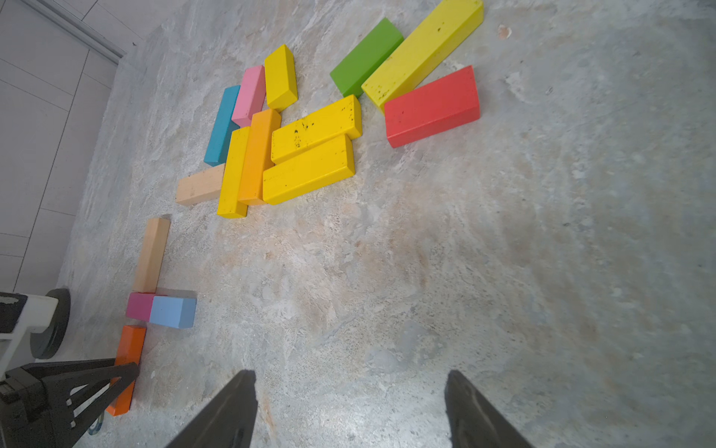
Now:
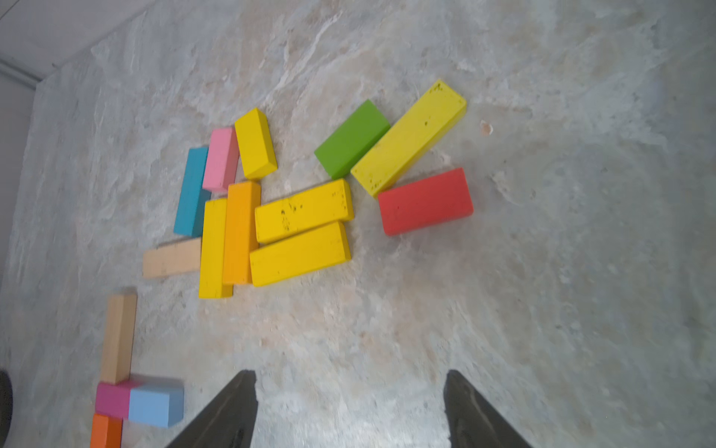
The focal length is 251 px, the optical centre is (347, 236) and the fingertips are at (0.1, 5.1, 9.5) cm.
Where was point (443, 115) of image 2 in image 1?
[457, 18]
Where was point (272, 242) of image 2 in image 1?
[284, 159]
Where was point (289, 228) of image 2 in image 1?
[299, 145]
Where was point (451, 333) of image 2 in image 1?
[446, 237]
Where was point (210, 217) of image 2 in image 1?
[234, 144]
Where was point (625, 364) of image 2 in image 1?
[645, 260]
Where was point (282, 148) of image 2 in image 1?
[304, 81]
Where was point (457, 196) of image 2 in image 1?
[464, 94]
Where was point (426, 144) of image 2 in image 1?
[438, 50]
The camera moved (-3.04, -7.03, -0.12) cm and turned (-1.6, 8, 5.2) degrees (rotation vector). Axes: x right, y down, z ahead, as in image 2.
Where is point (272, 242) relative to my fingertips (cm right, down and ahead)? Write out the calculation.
Same point in image 1: (284, 159)
Lens distortion: small, but non-square pixels can throw off triangulation
Estimated depth: about 23.1 cm
Right of the camera: about -6.8 cm
Down from the camera: about 0.4 cm
From the fingertips = (right, down, depth) - fingertips = (-6.8, 0.4, 23.1) - (0.1, 5.1, 9.5) = (-6.9, -4.7, 13.6) cm
Between the fingers? no
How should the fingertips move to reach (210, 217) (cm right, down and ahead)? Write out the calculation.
Same point in image 1: (234, 144)
Lens distortion: small, but non-square pixels can throw off triangulation
Estimated depth: about 25.2 cm
Right of the camera = (x - centre x) * depth / focal length = (210 - 347) * 25.2 / 251 = -13.8 cm
Down from the camera = (y - centre y) * depth / focal length = (217 - 236) * 25.2 / 251 = -1.9 cm
From the fingertips = (right, down, depth) - fingertips = (-13.8, -1.9, 25.2) - (0.1, 5.1, 9.5) = (-13.9, -7.0, 15.7) cm
Between the fingers? no
